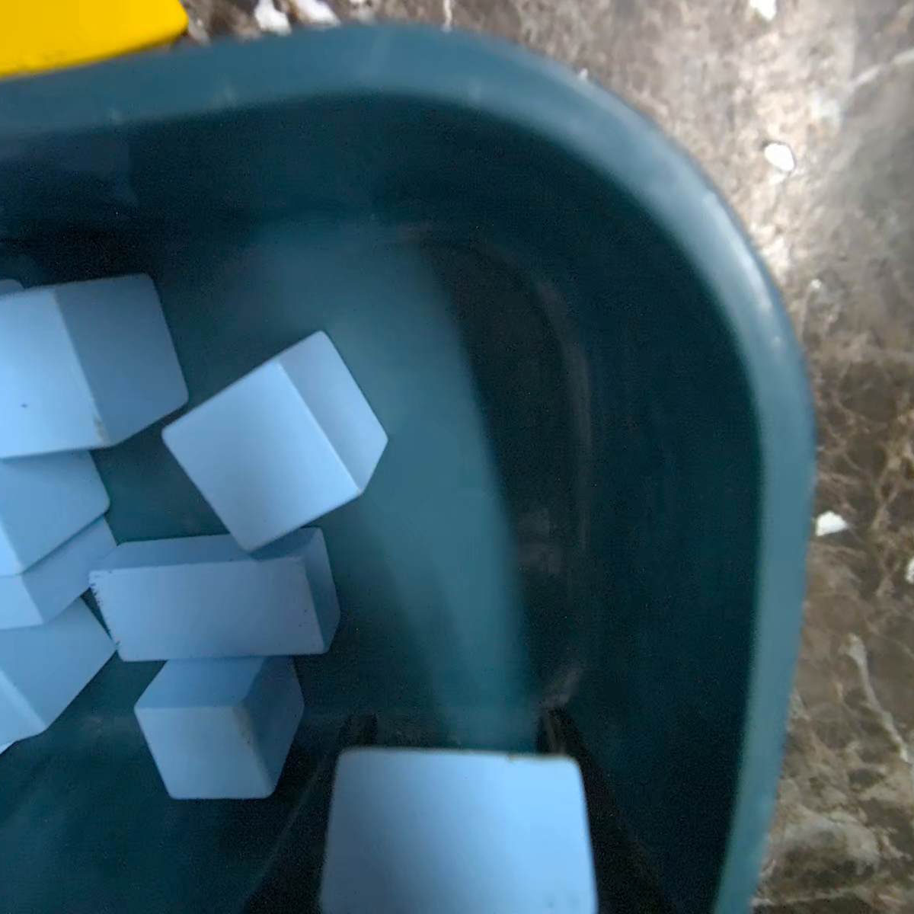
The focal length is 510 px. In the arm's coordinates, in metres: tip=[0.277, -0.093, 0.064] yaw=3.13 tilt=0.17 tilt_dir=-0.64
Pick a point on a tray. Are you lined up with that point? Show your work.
Tray: at (771, 474)
Where the gripper would land: (468, 573)
Gap right in the image ≈ 0.038 m
Gap up in the image ≈ 0.057 m
Image right, in the arm's axes = (cos(yaw), sin(yaw)) = (cos(3.13), sin(3.13)) = (-1.000, 0.012)
Image up, in the arm's axes = (-sin(yaw), cos(yaw)) = (-0.012, -1.000)
Move = gap right · image right + gap up · image up = 0.038 · (-1.000, 0.012) + 0.057 · (-0.012, -1.000) = (-0.039, -0.057) m
Goal = tip + move = (0.277, -0.093) + (-0.039, -0.057) = (0.238, -0.150) m
Distance to move = √((-0.039)² + (-0.057)²) = 0.069 m
Lined up (within 0.02 m)? 0.069 ≥ 0.02, so no
